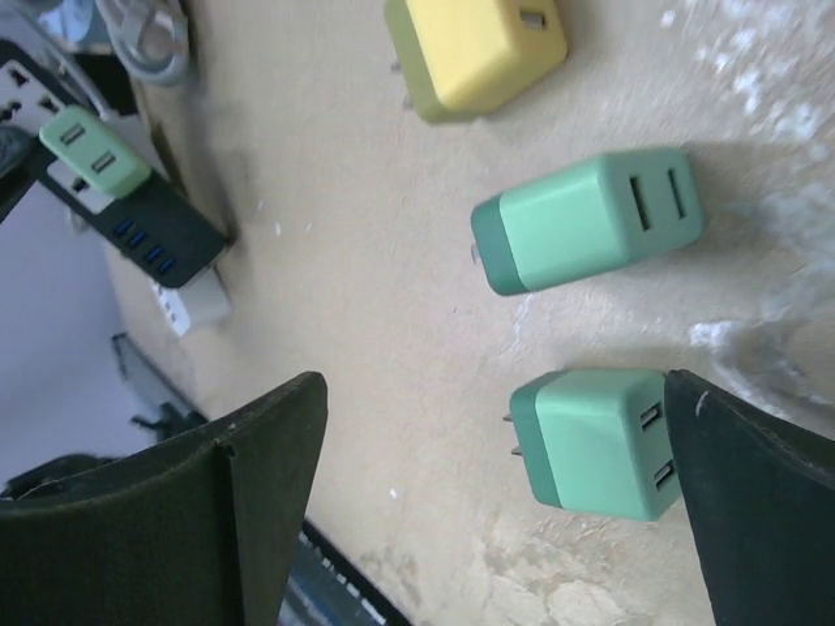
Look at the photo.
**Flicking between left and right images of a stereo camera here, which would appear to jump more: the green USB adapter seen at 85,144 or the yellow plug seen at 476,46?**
the yellow plug

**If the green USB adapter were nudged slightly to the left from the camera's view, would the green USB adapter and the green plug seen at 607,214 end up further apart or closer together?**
further apart

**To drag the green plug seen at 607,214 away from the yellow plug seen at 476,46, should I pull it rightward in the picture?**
yes

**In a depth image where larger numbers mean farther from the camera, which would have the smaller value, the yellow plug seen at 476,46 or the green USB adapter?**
the yellow plug

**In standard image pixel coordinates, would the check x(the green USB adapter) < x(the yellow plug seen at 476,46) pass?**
yes

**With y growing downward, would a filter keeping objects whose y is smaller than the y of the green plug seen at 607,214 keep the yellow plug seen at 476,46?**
yes

